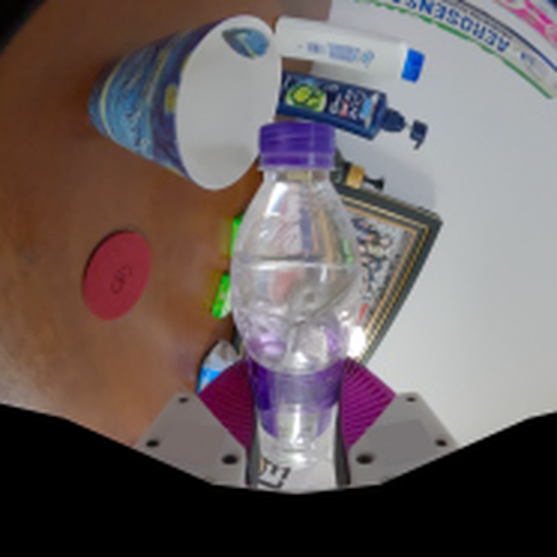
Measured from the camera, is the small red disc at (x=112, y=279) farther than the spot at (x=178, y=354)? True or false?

false

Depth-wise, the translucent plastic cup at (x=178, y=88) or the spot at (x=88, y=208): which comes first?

The translucent plastic cup at (x=178, y=88) is nearer.

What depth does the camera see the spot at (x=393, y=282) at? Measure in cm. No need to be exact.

That's 51 centimetres.

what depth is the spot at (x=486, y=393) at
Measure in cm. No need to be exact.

About 59 centimetres.

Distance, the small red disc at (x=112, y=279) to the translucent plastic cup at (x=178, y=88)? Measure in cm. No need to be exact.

~19 centimetres

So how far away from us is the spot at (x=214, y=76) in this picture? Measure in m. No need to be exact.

About 0.11 metres.

